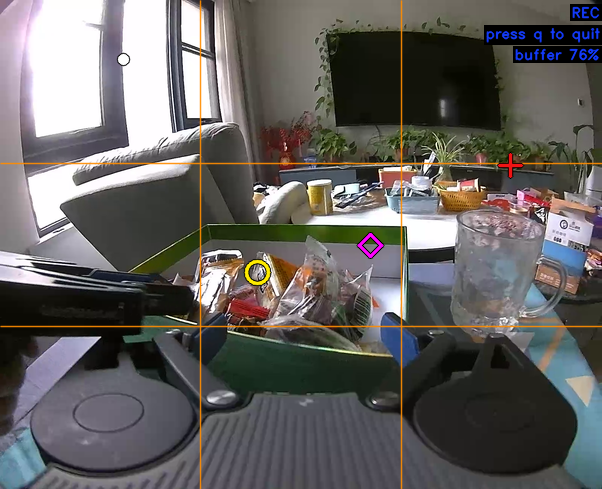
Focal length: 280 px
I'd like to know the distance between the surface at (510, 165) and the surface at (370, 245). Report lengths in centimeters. 246.5 cm.
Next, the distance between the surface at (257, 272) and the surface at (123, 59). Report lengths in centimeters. 176.8 cm.
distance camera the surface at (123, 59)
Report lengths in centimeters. 111.0 cm.
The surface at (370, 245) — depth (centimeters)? 32.2 cm.
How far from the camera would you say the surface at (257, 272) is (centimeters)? 26.9 cm.
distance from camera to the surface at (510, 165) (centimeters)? 189.5 cm.
